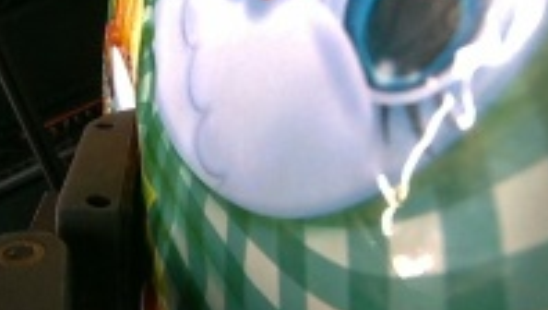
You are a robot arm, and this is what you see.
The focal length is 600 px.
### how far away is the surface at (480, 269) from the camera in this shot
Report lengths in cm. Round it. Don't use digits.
six centimetres

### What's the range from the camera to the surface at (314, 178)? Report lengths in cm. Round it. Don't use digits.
seven centimetres

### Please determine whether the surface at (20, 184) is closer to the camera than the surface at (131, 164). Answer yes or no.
no

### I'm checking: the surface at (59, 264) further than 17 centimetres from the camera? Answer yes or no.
no

